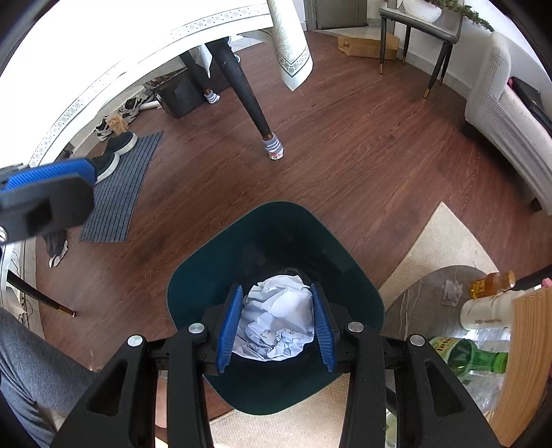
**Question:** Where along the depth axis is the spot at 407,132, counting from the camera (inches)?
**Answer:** approx. 25.6 inches

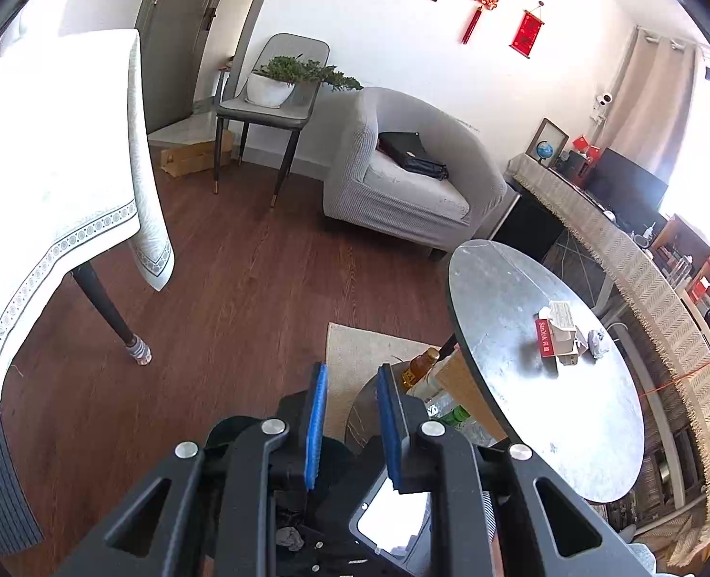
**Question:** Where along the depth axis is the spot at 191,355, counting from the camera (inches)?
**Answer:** approx. 26.6 inches

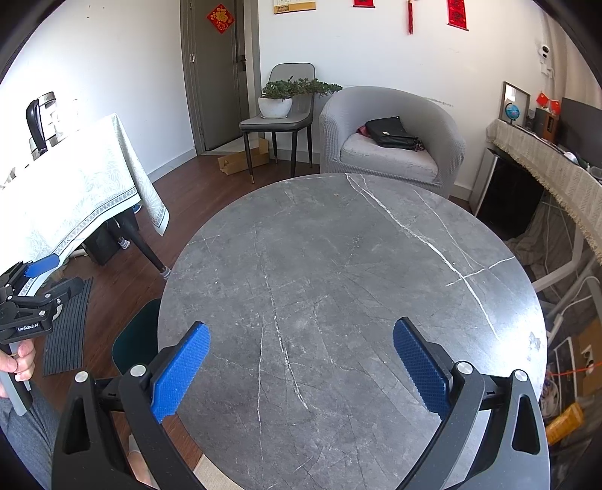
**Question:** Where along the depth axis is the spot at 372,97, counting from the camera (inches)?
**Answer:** approx. 44.9 inches

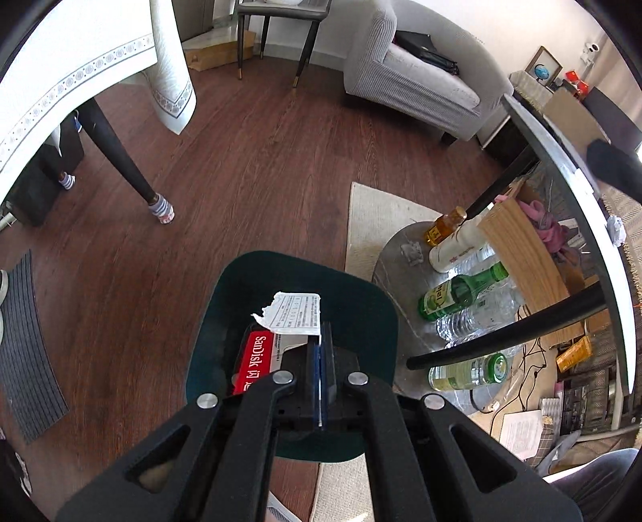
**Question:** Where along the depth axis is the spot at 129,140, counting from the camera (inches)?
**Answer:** approx. 25.4 inches

